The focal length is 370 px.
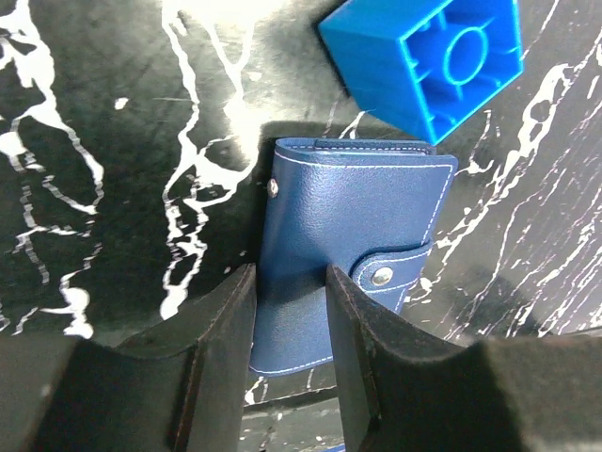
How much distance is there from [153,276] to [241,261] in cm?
3.3

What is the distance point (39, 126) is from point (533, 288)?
0.323 m

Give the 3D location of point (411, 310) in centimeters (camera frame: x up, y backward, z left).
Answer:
(-4.9, -22.1, -7.1)

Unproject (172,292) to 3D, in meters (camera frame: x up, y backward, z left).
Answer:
(-0.024, -0.140, 0.046)

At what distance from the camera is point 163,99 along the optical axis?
0.104m

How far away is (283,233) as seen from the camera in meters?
0.129

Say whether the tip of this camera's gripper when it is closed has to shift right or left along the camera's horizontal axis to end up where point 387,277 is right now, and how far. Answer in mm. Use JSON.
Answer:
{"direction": "right", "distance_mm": 42}

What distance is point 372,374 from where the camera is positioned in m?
0.066

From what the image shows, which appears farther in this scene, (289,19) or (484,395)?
(289,19)

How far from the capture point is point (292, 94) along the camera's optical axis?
120 mm

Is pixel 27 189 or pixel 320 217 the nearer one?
pixel 27 189

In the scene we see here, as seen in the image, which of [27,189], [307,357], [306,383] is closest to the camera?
[27,189]

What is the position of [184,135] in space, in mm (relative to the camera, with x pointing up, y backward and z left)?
(29, -112, 33)

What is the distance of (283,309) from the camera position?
145 mm

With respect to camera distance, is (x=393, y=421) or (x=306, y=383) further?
(x=306, y=383)

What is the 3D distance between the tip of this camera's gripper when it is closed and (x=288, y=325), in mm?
21

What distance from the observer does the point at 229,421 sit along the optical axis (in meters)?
0.093

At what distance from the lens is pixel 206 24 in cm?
9.9

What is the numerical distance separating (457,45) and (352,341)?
80mm

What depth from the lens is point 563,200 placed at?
0.232m

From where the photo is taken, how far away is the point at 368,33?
0.089 m

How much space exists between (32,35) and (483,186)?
0.191 m

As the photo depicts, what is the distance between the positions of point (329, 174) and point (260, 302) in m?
0.059

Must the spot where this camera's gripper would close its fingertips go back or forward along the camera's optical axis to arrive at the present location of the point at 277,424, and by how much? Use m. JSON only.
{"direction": "forward", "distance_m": 0.080}

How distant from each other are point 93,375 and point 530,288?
318 mm

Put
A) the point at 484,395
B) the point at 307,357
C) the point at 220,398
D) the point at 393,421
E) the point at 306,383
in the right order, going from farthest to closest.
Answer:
the point at 306,383, the point at 307,357, the point at 220,398, the point at 393,421, the point at 484,395

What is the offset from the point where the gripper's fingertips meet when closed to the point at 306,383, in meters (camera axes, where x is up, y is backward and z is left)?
(-0.072, -0.064, -0.009)
